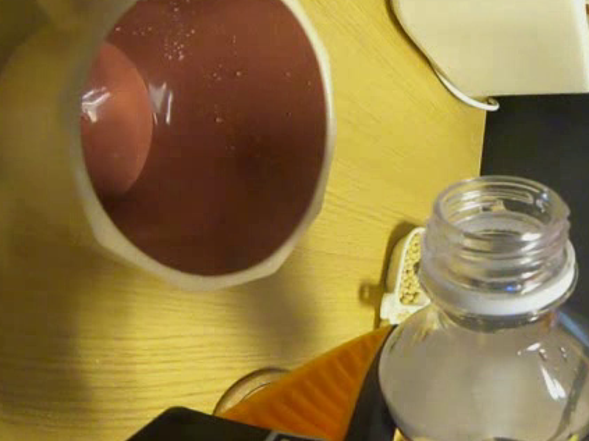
| range to the surface at 350,269 | 33.9 cm |
| distance between the surface at 485,49 and the surface at 496,21 | 4.8 cm |
| the surface at 300,418 range from camera | 10.5 cm |
| more remote of the surface at 428,380 and the surface at 485,49 | The surface at 485,49 |
| the surface at 496,21 distance to camera | 30.0 cm |
| the surface at 372,361 camera range | 13.1 cm |
